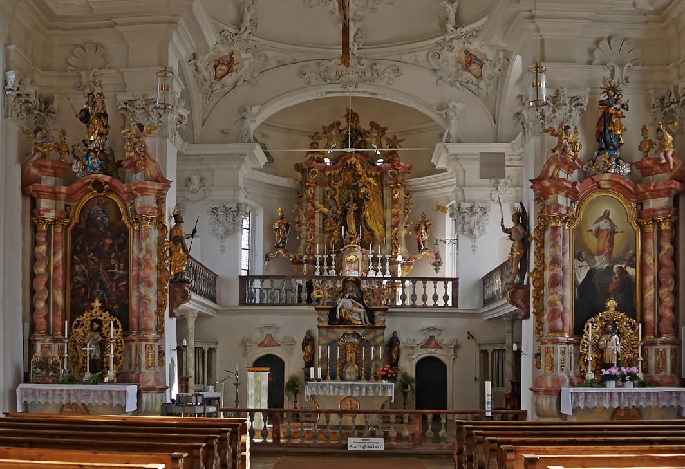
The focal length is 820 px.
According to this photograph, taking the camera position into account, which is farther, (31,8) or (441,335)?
(441,335)

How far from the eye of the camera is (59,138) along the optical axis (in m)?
14.7

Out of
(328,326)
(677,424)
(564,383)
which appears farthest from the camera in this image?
(328,326)

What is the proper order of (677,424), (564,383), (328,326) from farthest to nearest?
(328,326)
(564,383)
(677,424)

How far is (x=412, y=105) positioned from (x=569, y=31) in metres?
8.41

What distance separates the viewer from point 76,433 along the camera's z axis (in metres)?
8.38

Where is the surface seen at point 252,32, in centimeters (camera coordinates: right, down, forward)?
(-221, -499, 2059)

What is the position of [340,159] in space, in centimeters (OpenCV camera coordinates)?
(-6, -222, 2458)

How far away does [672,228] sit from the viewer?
1322 centimetres

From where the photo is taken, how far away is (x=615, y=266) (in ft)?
43.7

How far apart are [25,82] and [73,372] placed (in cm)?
496

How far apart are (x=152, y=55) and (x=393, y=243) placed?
11.1 metres

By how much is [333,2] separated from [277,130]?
5.50m

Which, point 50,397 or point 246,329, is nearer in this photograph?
point 50,397

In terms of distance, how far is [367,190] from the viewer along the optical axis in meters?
24.4

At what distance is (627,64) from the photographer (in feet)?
46.0

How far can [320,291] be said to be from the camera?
21.9m

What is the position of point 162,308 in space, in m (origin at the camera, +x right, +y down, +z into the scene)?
(-3.08, 1.27, 14.07)

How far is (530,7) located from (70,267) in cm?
901

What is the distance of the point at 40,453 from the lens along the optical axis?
647 centimetres

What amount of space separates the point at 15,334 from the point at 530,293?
8.56 meters

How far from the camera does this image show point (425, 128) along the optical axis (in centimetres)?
2484

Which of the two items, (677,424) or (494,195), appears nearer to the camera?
(677,424)
